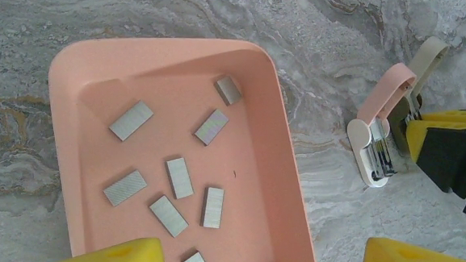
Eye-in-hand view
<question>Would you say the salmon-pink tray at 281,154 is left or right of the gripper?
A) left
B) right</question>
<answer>B) right</answer>
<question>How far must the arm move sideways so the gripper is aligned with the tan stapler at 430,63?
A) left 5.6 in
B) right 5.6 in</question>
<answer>B) right 5.6 in</answer>
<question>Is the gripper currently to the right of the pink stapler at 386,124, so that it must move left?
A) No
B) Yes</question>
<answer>A) No</answer>
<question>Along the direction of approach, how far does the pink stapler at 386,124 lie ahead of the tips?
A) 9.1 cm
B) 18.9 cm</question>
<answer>B) 18.9 cm</answer>
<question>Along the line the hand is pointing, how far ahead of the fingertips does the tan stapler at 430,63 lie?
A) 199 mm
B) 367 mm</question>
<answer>A) 199 mm</answer>
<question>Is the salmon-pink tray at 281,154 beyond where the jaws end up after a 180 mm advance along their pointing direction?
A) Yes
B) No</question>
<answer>B) No</answer>
